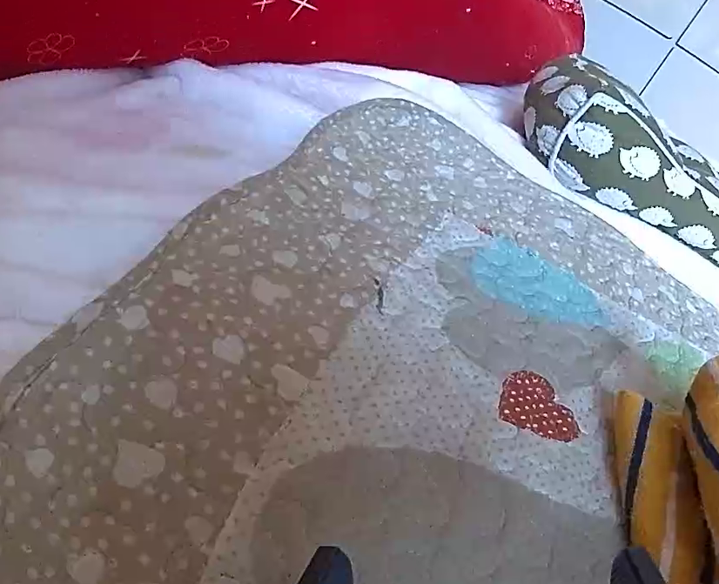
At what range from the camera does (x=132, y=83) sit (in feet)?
1.256

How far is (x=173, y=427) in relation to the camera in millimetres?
171

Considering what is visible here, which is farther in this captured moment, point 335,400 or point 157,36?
point 157,36

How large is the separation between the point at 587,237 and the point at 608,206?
0.454ft

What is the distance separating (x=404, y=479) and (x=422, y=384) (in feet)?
0.162

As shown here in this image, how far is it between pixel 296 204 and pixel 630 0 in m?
1.878

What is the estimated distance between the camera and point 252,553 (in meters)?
0.147

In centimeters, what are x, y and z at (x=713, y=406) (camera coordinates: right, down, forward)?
(15.4, 4.5, 19.4)

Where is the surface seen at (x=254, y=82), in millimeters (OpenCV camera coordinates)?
(-89, -169, 403)

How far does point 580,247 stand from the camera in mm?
351

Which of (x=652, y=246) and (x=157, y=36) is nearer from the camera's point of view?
(x=157, y=36)

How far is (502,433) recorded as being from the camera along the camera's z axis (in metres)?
0.214

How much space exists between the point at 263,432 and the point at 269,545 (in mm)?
42

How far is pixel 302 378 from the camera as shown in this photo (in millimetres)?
204

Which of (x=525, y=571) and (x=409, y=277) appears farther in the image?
(x=409, y=277)

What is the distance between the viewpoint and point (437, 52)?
52.7cm

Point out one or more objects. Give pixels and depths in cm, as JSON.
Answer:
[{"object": "patchwork quilt", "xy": [208, 389], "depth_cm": 18.6}]

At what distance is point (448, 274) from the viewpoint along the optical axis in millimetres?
289
